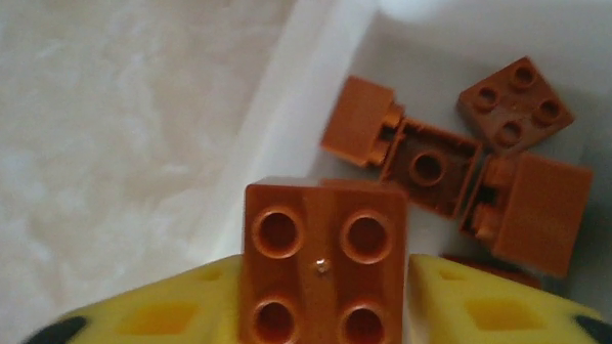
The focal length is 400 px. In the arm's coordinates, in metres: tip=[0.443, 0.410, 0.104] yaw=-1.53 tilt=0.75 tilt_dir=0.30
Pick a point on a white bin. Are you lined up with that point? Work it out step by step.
White bin: pixel (422, 0)
Going straight down, the gripper lands at: (330, 275)
Gap right in the picture: about 0.027 m
Gap up in the picture: about 0.094 m
Picture right, in the arm's axes = (cos(yaw), sin(yaw)) = (cos(-1.53), sin(-1.53)) = (0.041, -0.999)
Picture up, in the arm's axes = (-sin(yaw), cos(yaw)) = (0.999, 0.041)
Move = gap right * picture right + gap up * picture up = 0.027 * (0.041, -0.999) + 0.094 * (0.999, 0.041) = (0.095, -0.023) m
Goal = tip + move = (0.443, 0.410) + (0.095, -0.023) = (0.538, 0.387) m
Length of the move = sqrt(0.095^2 + (-0.023)^2) = 0.098 m
Lined up (within 0.02 m)? 0.098 >= 0.02, so no
